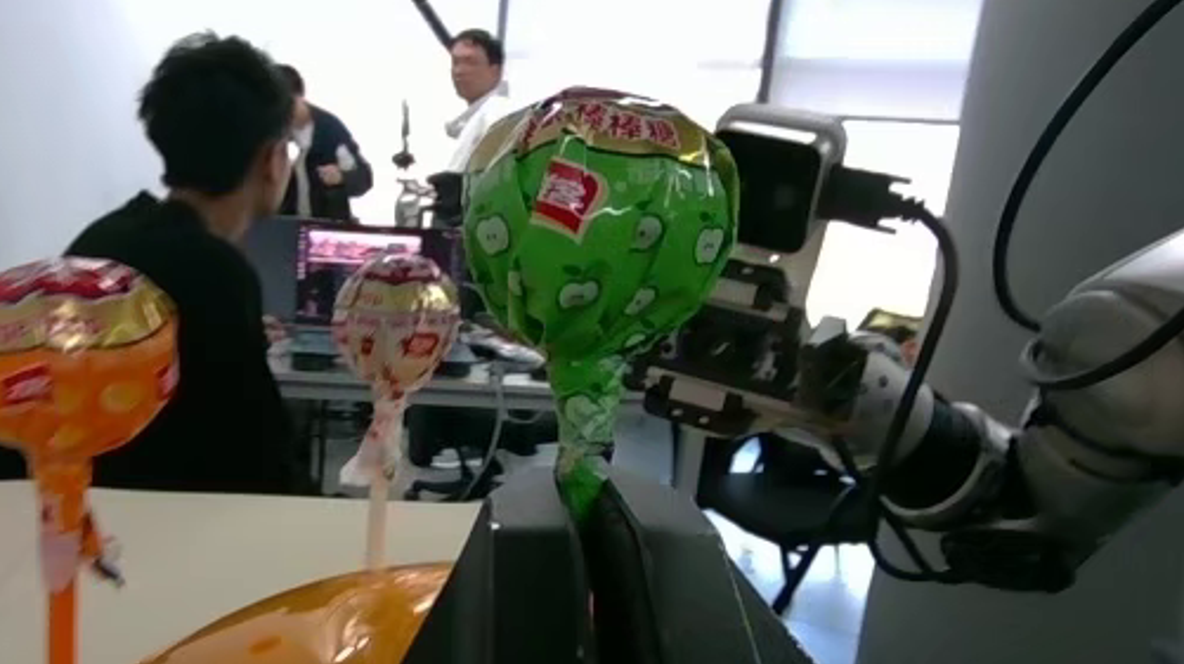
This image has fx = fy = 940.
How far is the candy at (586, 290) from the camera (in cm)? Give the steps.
True size ≈ 2.5 cm
Edges: (464, 223), (667, 335)
Size in the image = √((667 − 464)² + (335 − 223)²) = 232 px
Distance = focal length × true size / size in the image = 940 × 2.5 / 232 = 10.1 cm
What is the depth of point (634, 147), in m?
0.100
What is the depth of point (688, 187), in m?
0.100
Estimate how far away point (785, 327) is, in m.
0.342
